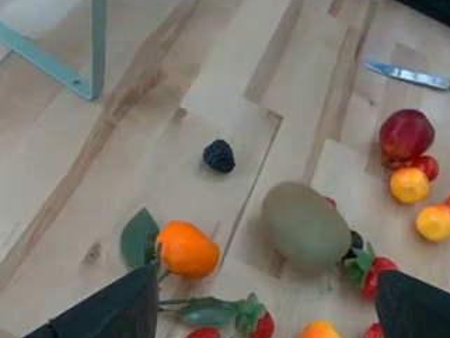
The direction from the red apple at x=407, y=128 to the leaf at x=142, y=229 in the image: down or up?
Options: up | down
down

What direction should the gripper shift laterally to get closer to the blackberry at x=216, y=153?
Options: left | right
left

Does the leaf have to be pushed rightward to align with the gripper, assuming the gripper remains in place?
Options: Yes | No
Yes

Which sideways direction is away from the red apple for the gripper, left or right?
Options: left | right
left

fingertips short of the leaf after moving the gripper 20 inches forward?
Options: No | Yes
No

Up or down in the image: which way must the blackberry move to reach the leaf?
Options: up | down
down

